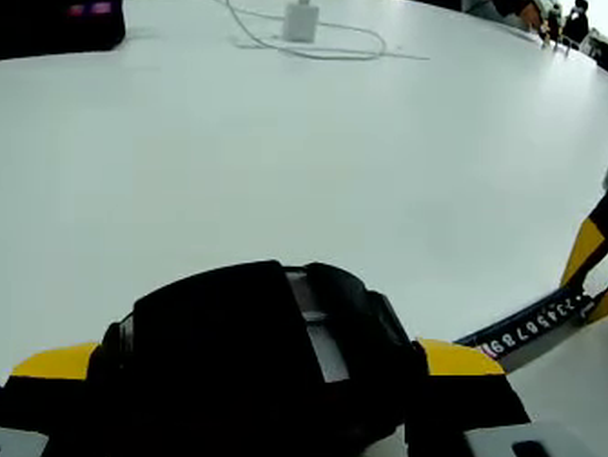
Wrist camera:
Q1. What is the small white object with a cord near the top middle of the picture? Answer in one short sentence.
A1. It is a white power adapter with a cable.

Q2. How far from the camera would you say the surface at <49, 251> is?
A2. I'd estimate 17 cm.

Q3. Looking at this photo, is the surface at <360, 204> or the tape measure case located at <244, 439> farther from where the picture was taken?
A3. The surface at <360, 204> is further away.

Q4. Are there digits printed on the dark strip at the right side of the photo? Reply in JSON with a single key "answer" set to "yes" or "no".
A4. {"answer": "yes"}

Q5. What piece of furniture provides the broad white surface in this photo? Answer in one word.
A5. Table

